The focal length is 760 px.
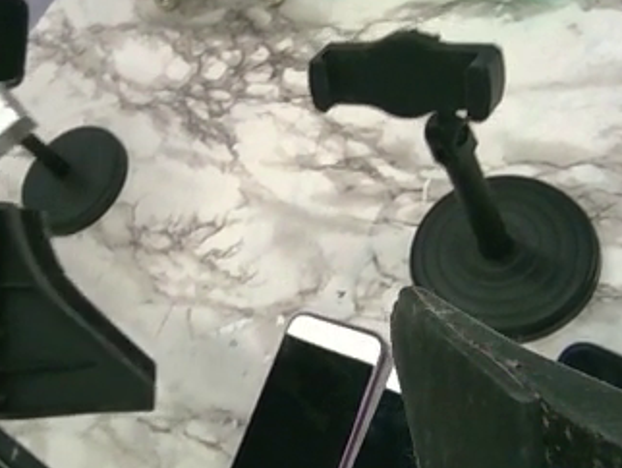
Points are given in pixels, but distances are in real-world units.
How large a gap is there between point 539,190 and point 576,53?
120 millimetres

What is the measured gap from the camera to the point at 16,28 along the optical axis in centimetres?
49.6

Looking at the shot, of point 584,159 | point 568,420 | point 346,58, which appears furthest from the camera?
point 584,159

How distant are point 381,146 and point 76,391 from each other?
311 millimetres

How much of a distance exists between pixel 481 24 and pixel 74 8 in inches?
18.25

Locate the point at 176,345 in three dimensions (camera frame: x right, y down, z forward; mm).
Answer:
(-100, 83, 558)

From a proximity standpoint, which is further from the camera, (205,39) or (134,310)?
(205,39)

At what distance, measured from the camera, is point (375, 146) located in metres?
0.576

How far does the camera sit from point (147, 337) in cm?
57.2

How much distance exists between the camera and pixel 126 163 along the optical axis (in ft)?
2.186

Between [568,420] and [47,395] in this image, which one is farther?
[47,395]

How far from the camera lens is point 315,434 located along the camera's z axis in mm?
481

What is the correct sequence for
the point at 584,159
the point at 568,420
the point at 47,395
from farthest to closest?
1. the point at 584,159
2. the point at 47,395
3. the point at 568,420

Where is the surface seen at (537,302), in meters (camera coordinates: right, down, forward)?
(0.130, 0.040, 0.465)

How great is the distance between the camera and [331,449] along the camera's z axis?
47.2cm

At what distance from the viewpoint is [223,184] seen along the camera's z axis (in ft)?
2.014

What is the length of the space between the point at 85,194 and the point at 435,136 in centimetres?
37.6

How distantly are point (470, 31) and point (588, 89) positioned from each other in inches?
4.11

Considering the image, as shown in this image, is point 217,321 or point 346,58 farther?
point 217,321

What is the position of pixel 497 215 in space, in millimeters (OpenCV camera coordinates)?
(104, -11, 447)

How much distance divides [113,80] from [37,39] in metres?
0.157

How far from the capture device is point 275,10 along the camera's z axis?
27.08 inches

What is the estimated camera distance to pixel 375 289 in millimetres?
522
